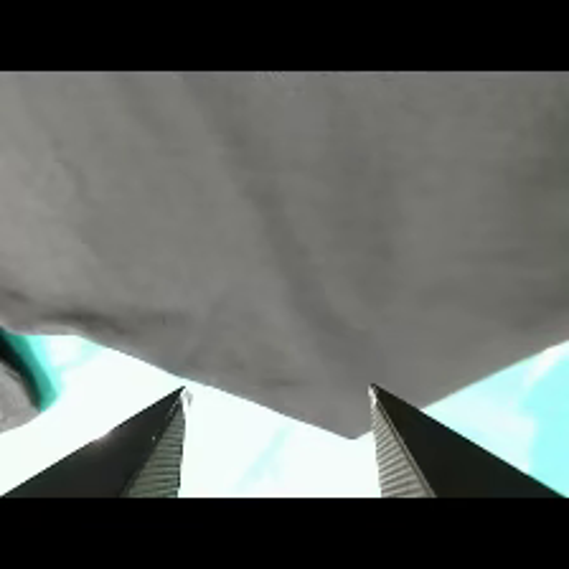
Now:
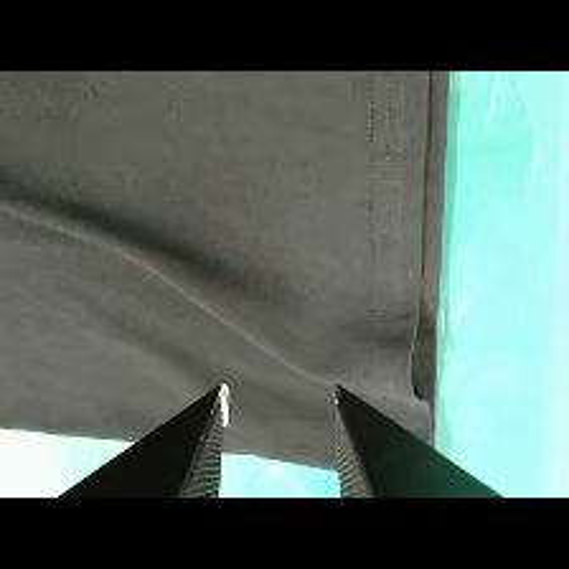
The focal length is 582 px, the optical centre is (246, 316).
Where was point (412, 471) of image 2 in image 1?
on the gripper
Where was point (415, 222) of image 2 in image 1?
out of view
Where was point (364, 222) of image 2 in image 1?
out of view
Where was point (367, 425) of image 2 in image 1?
on the gripper
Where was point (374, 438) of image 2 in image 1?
on the gripper
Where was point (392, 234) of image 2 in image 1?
out of view
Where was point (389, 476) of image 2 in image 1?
on the gripper
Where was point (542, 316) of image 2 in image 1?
out of view
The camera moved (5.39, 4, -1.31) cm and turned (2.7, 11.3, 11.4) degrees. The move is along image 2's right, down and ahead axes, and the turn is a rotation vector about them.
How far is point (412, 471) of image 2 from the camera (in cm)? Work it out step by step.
Match in image 1: it moves with the camera, so can't triangulate
Estimated depth ≈ 11.6 cm
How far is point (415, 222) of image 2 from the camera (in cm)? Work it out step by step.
Match in image 1: out of view, so can't triangulate
Estimated depth ≈ 25.6 cm
